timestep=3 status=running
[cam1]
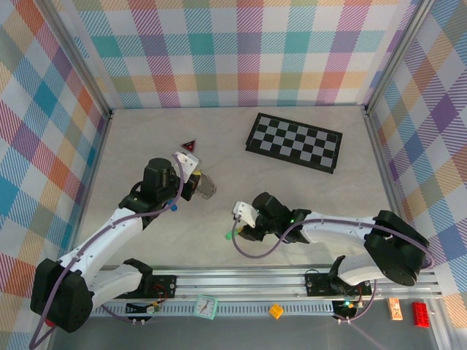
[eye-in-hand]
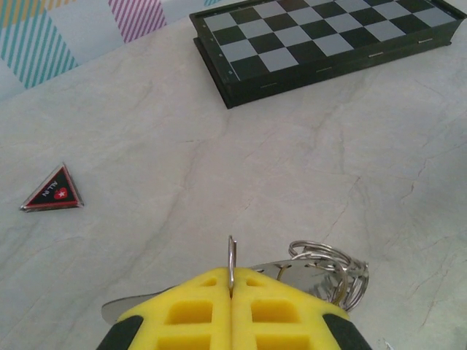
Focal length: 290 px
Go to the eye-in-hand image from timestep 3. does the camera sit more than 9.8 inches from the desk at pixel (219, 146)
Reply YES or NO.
YES.
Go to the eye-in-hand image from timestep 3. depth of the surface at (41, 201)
Roughly 12.3 inches.
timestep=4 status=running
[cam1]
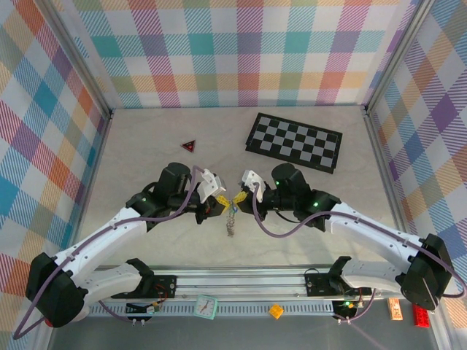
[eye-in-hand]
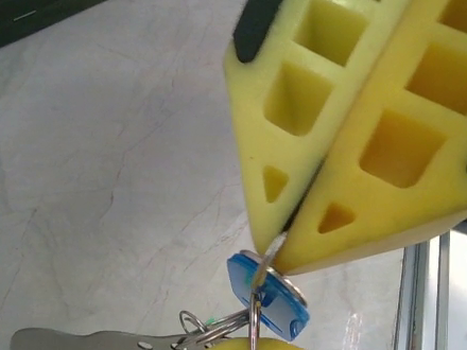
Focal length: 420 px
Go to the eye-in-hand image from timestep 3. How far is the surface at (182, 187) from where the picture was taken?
I'd say 12.6 inches.
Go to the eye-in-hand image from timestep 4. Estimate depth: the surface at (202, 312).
It's roughly 11.1 inches from the lens.
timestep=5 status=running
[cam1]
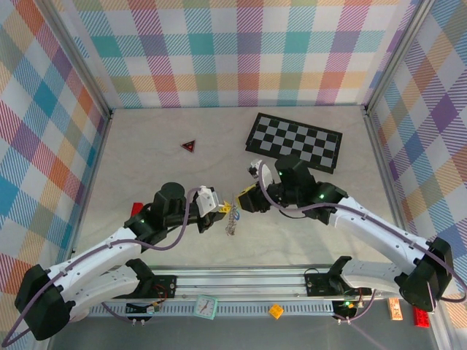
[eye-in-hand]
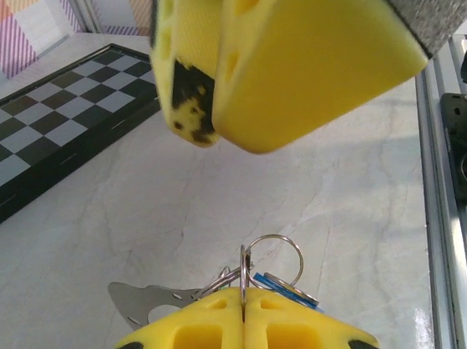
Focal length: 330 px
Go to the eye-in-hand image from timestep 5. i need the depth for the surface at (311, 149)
I'd say 16.2 inches.
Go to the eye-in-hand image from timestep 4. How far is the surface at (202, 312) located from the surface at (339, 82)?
Somewhere around 9.6 inches.
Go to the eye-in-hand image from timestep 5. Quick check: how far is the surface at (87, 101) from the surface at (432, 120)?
About 18.6 inches apart.
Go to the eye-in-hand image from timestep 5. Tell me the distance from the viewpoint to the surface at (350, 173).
The camera is 14.9 inches from the surface at (350, 173).
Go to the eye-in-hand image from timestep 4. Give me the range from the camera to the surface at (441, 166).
Depth: 2.4 inches.
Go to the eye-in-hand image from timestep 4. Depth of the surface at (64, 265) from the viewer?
About 11.2 inches from the camera.
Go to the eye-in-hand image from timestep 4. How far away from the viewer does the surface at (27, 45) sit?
Estimated at 15.8 inches.
